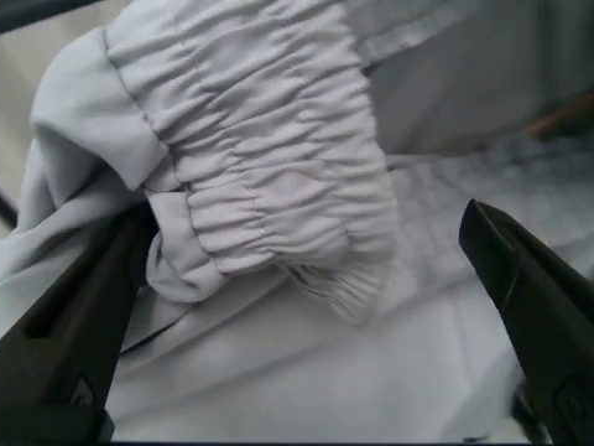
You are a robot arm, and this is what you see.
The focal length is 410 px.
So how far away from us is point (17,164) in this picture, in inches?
38.5 in

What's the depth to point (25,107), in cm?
91.1 cm

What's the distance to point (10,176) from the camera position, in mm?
994 mm

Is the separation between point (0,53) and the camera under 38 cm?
no

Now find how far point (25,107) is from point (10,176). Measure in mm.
201 mm

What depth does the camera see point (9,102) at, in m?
0.890 m

